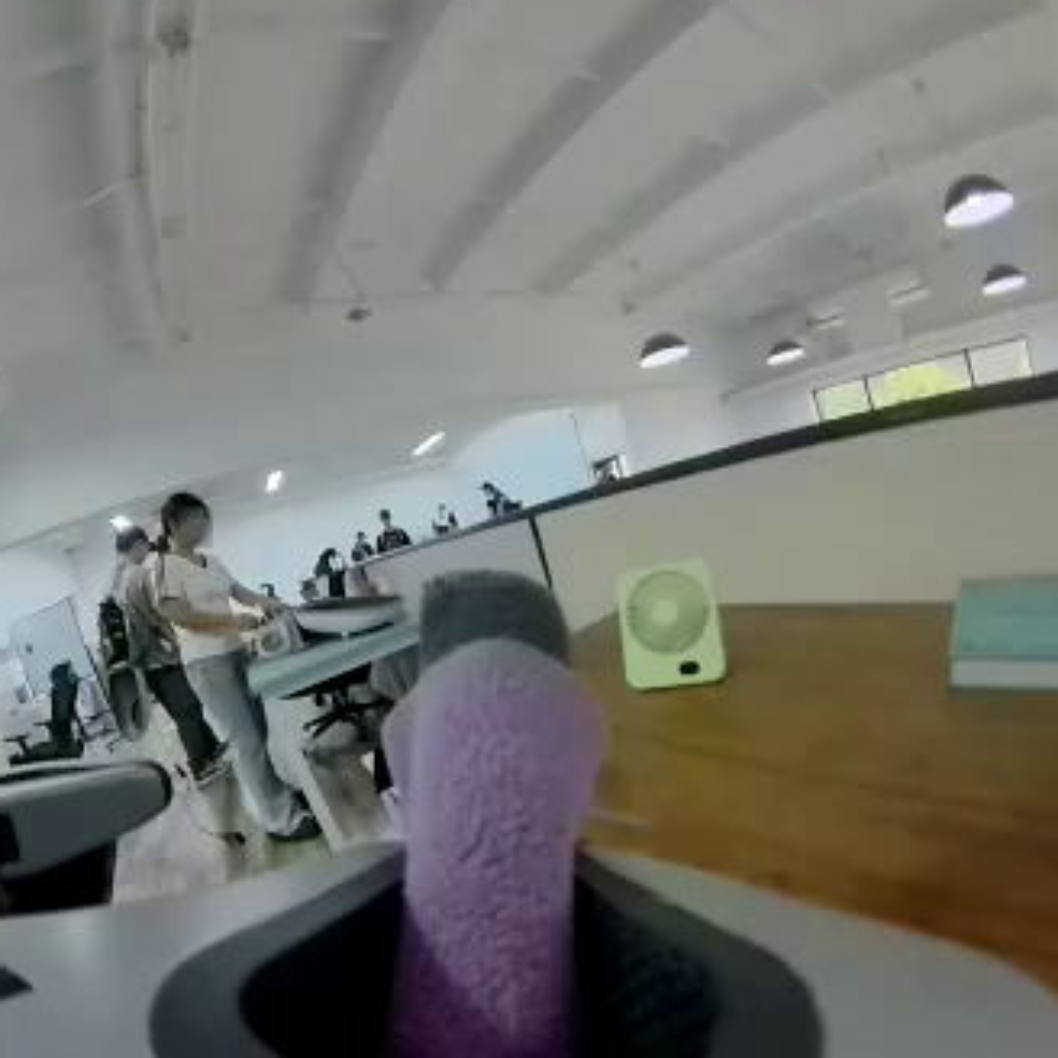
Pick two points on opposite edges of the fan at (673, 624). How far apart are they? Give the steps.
Actual size: about 12.9 cm
Opposite edges: (620, 631), (716, 619)
Apparent size = sqrt((716 - 620)^2 + (631 - 619)^2) = 97 px
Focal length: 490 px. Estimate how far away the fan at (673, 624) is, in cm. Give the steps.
Depth = focal length * actual size / apparent size = 490 * 12.9 / 97 = 65.2 cm
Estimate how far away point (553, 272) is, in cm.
434.3
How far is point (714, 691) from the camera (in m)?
0.576
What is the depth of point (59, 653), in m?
3.944
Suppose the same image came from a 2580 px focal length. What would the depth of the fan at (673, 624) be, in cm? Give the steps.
Depth = focal length * actual size / apparent size = 2580 * 12.9 / 97 = 343.1 cm
